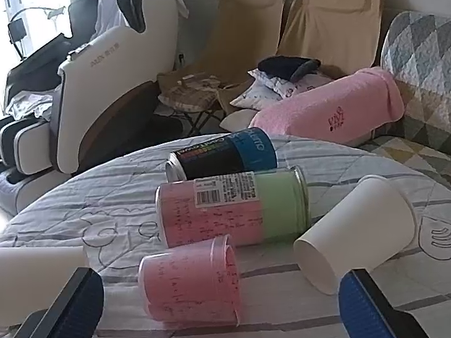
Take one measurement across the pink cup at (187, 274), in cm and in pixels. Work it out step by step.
Real size ≈ 5.8 cm
Opposite edges: (182, 246), (198, 325)
Apparent size = √((198 − 182)² + (325 − 246)²) = 81 px
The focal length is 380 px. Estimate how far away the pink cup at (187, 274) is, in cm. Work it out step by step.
Depth = focal length × real size ÷ apparent size = 380 × 5.8 ÷ 81 = 27.2 cm
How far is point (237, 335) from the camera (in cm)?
26.3
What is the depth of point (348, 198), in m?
0.300
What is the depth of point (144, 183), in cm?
47.0
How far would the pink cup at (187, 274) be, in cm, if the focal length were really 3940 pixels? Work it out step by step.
Depth = focal length × real size ÷ apparent size = 3940 × 5.8 ÷ 81 = 282.1 cm
